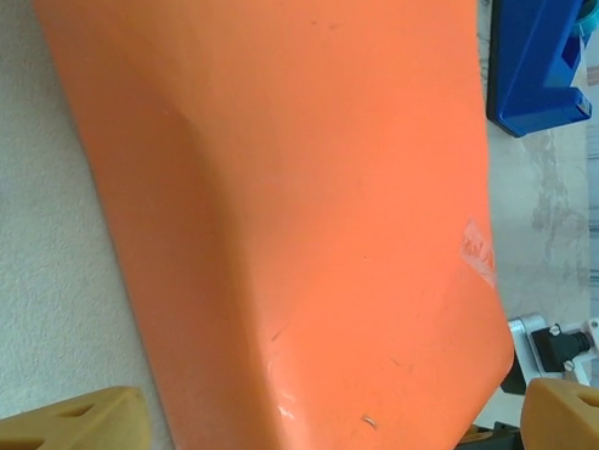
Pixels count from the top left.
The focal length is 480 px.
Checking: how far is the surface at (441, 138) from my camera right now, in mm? 180 millimetres
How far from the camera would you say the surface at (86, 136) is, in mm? 150 millimetres
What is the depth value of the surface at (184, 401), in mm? 161 millimetres
